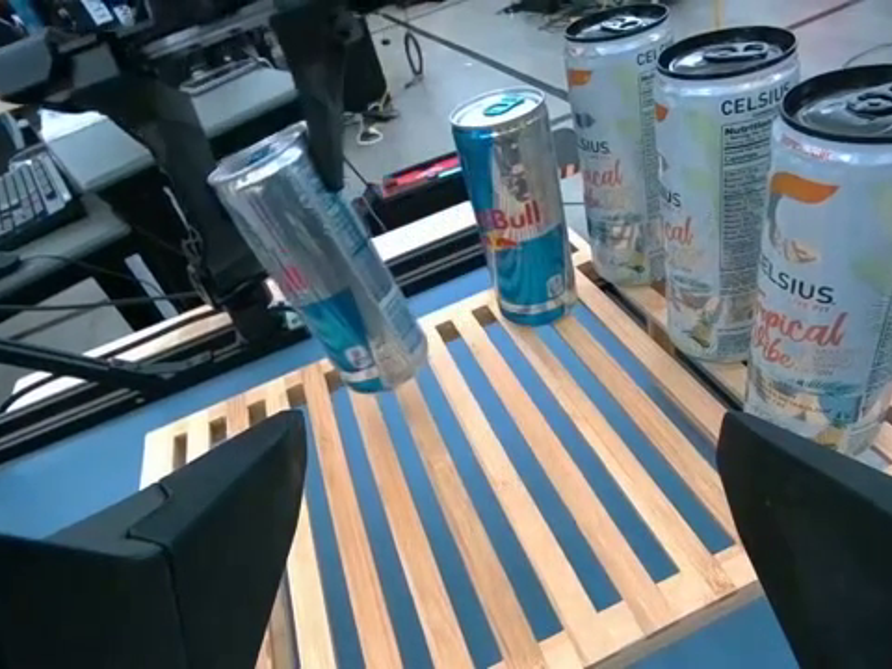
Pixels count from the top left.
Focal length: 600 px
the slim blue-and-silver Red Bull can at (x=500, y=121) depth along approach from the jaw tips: 230 mm
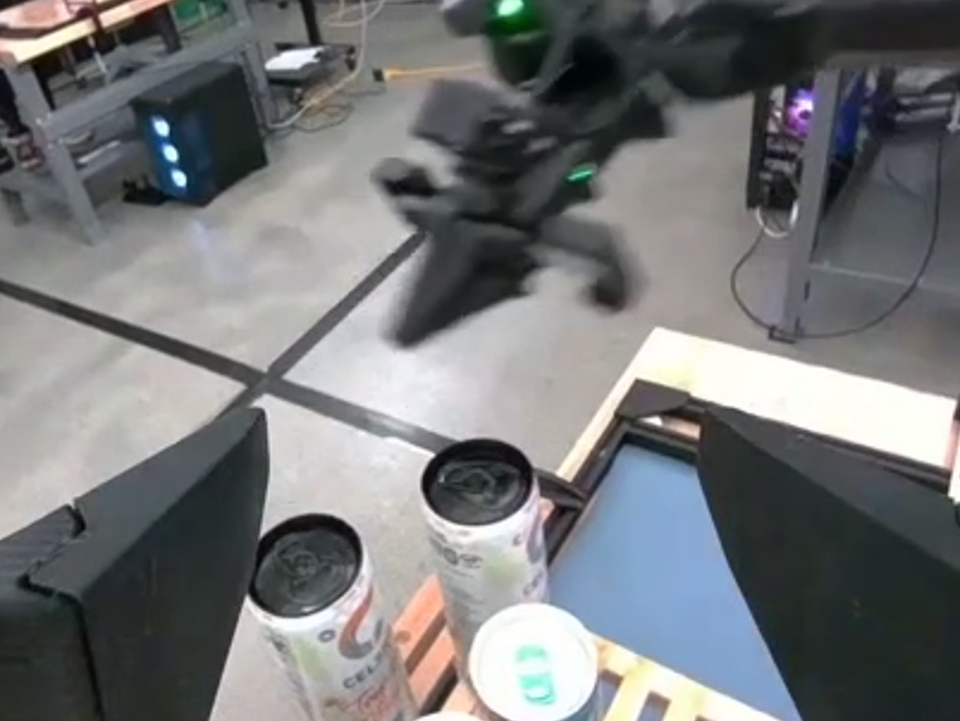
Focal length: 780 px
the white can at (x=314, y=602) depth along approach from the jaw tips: 178 mm
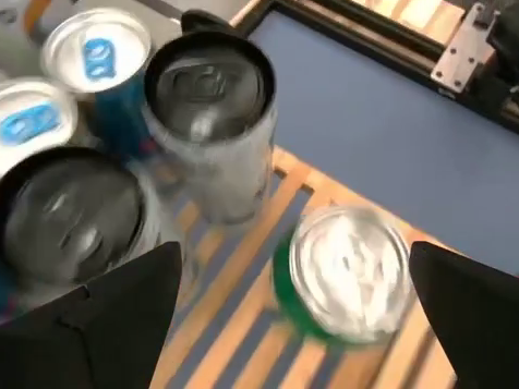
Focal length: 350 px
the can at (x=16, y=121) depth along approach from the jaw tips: 55 mm
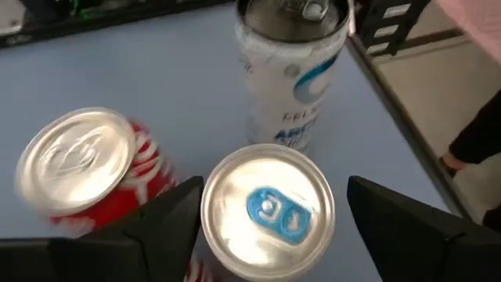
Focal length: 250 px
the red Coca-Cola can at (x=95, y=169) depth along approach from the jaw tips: 9 mm
